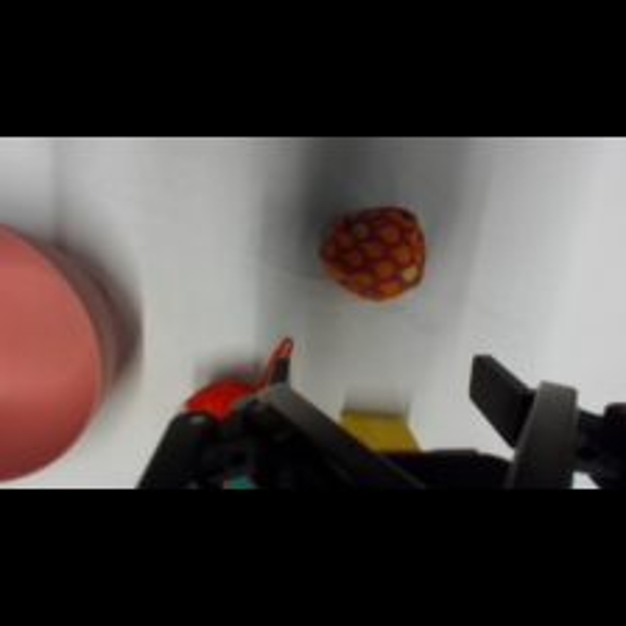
Is pixel (74, 199) in excess of 500 mm from the lens? Format: JSON
=> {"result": false}
Depth estimate for pixel (300, 166), please. Measure in mm. Format: JSON
=> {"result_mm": 241}
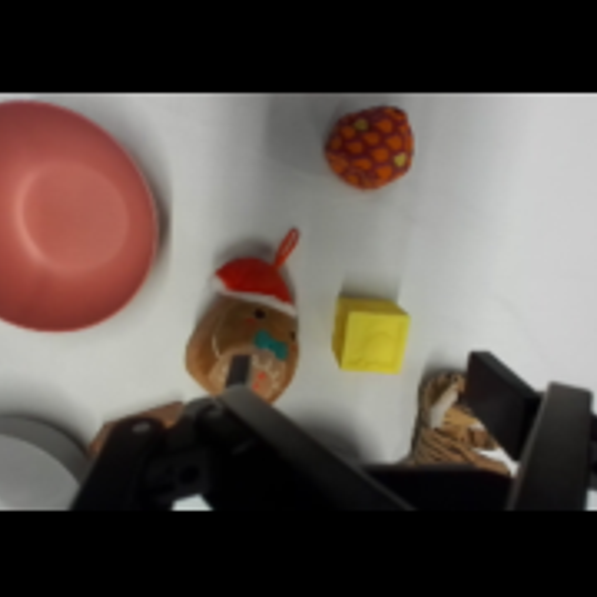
Is pixel (472, 313) in excess of 800 mm from the lens? Format: JSON
=> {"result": false}
Depth estimate for pixel (366, 283), please. Measure in mm. Format: JSON
=> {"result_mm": 398}
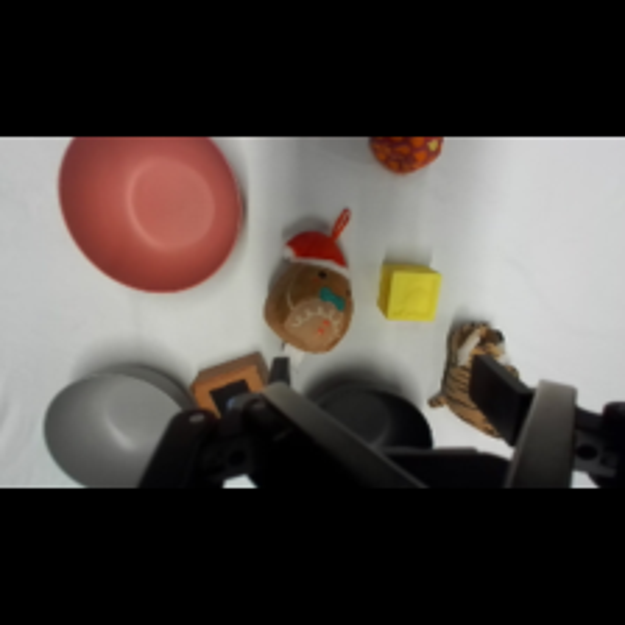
Is pixel (230, 232) in excess of 500 mm from the lens? Format: JSON
=> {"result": false}
Depth estimate for pixel (375, 417), please. Measure in mm. Format: JSON
=> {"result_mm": 479}
